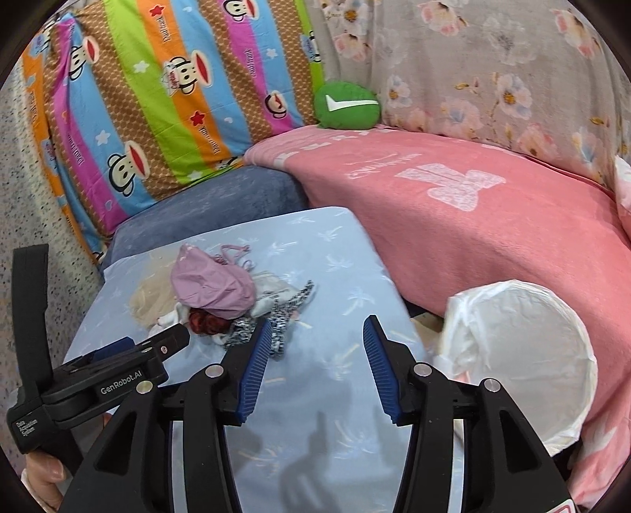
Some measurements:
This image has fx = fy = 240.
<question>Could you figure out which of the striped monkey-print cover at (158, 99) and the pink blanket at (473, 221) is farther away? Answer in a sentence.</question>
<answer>Of the striped monkey-print cover at (158, 99) and the pink blanket at (473, 221), the one with the larger depth is the striped monkey-print cover.</answer>
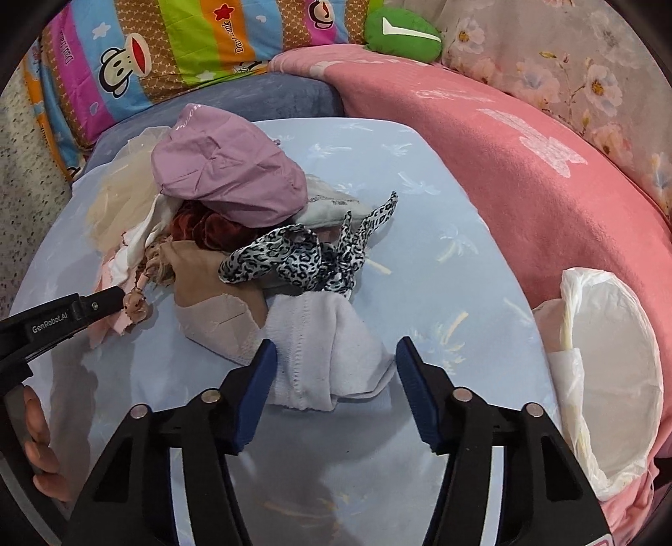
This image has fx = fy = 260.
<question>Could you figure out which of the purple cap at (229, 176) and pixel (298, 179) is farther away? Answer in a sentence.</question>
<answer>Of the purple cap at (229, 176) and pixel (298, 179), the one with the larger depth is pixel (298, 179).</answer>
